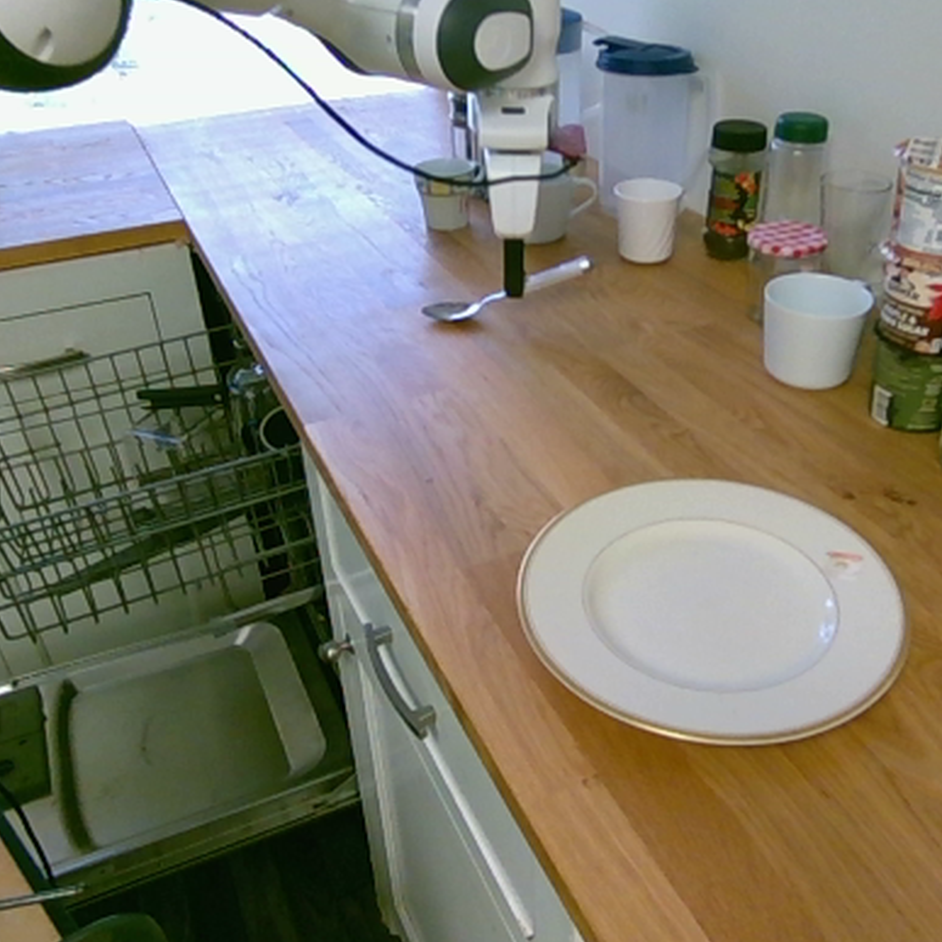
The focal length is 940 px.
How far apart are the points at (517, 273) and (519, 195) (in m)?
0.140
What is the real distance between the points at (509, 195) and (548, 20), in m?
0.159
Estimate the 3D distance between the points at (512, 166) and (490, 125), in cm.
4.1
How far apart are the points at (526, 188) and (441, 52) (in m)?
0.142
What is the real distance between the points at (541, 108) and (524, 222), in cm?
10.6
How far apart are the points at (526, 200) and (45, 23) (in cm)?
46.3
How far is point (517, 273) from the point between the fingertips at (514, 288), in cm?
2.7
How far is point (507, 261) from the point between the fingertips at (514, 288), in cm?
4.1
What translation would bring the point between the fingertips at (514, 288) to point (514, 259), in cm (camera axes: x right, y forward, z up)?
0.2, -3.6, 2.5
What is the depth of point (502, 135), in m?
0.841
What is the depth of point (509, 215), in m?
0.867
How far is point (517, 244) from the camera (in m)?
0.966
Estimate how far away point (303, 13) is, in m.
0.772
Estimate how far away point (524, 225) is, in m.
0.872
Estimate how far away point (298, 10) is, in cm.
76.6
